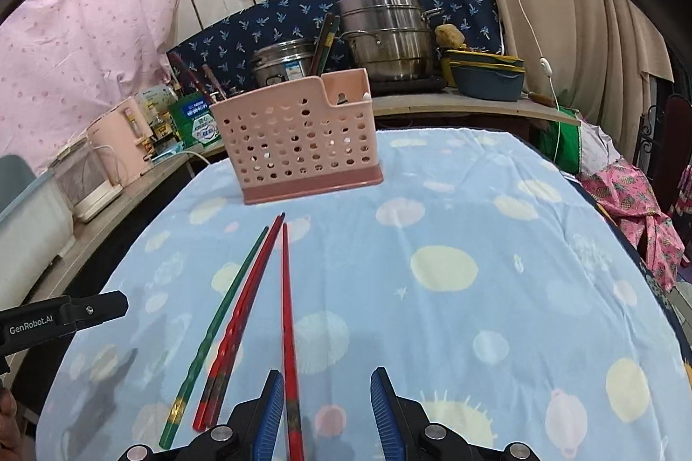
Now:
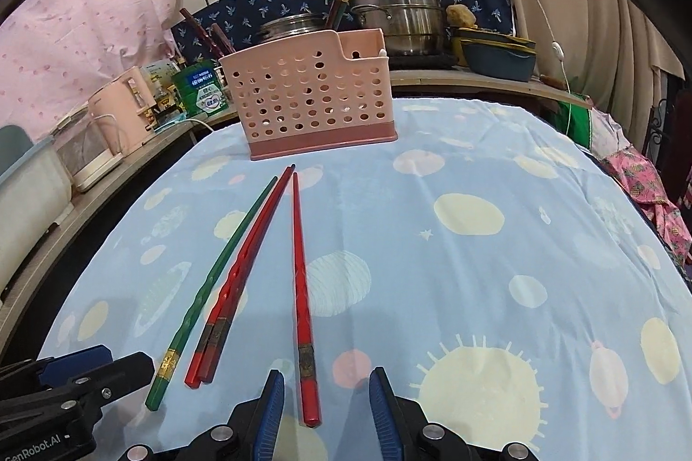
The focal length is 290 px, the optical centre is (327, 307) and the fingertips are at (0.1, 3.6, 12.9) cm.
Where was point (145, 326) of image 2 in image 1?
[153, 375]
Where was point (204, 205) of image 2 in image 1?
[201, 253]
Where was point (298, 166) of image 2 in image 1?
[288, 215]
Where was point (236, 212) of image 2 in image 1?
[231, 264]
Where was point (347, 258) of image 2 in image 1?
[329, 319]
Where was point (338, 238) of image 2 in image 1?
[321, 297]
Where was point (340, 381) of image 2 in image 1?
[321, 431]
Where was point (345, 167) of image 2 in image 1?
[331, 218]
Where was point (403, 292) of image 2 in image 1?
[377, 351]
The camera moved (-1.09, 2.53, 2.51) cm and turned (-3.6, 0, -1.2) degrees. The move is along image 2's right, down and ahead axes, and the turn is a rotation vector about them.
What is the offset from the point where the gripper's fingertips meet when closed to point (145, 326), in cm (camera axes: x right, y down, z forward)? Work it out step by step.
Match in image 1: (153, 375)
Lens distortion: too large to triangulate
Depth ≈ 18.2 cm
Right of the camera ≈ -13.4 cm
Down from the camera ≈ 1.5 cm
From the fingertips = (right, down, depth) - fingertips = (-13.4, 1.5, 18.2) - (0.1, 3.6, 12.9) = (-13.5, -2.1, 5.3) cm
Between the fingers? no
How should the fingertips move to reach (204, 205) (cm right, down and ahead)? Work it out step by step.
Match in image 1: (201, 253)
Lens distortion: too large to triangulate
Depth ≈ 27.3 cm
Right of the camera ≈ -13.0 cm
Down from the camera ≈ -10.8 cm
From the fingertips = (right, down, depth) - fingertips = (-13.0, -10.8, 27.3) - (0.1, 3.6, 12.9) = (-13.1, -14.4, 14.4) cm
Between the fingers? no
